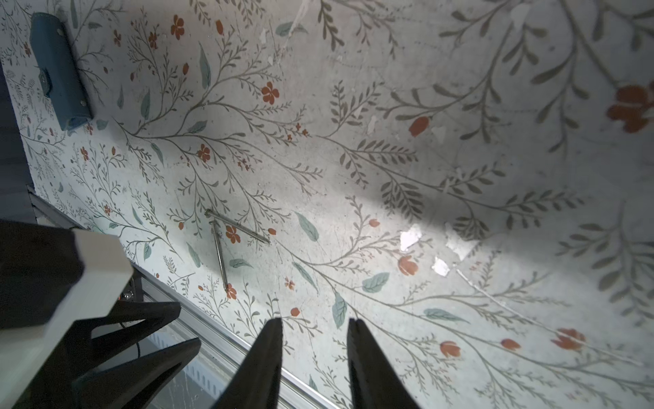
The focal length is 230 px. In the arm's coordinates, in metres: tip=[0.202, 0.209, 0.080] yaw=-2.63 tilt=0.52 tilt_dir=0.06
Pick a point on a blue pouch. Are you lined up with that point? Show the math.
Blue pouch: at (62, 87)
Spot straight below the gripper: (367, 253)
Gap right in the picture ≈ -0.360 m
Gap up in the picture ≈ 0.124 m
Picture right, in the arm's axes = (cos(yaw), sin(yaw)) = (cos(-2.63), sin(-2.63)) = (-0.872, -0.490)
Picture up, in the arm's axes = (-sin(yaw), cos(yaw)) = (0.490, -0.872)
Move = gap right × picture right + gap up × picture up = -0.360 × (-0.872, -0.490) + 0.124 × (0.490, -0.872) = (0.375, 0.068) m
Target = tip + move = (0.202, 0.209) + (0.375, 0.068) = (0.577, 0.277) m
Length of the move = √(0.375² + 0.068²) = 0.381 m
Lined up (within 0.02 m)? 0.381 ≥ 0.02, so no
